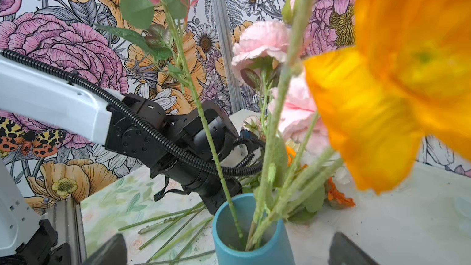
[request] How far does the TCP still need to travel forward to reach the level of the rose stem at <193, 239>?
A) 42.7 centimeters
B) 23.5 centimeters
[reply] B
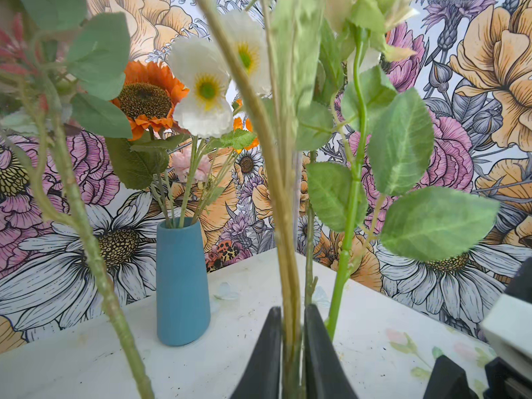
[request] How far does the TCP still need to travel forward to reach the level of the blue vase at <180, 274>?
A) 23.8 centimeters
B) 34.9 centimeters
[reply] A
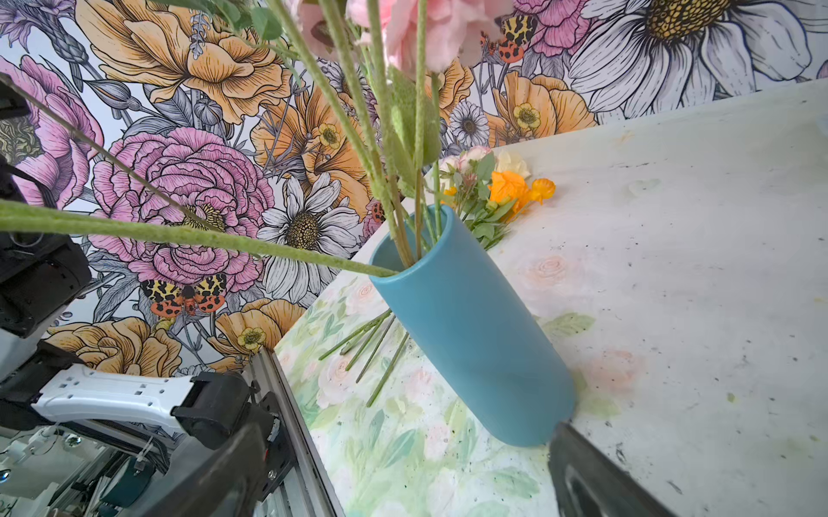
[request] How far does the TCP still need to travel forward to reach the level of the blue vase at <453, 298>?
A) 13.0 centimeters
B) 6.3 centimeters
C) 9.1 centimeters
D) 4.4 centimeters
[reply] C
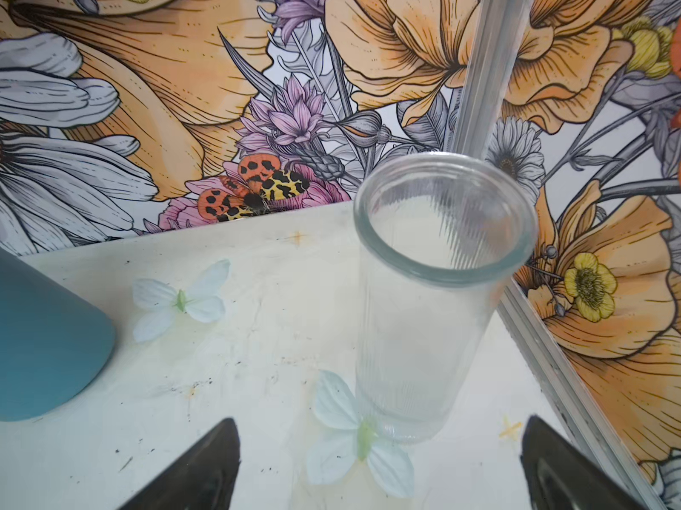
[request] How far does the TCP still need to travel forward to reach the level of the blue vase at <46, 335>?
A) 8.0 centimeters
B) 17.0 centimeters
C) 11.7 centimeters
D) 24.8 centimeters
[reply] C
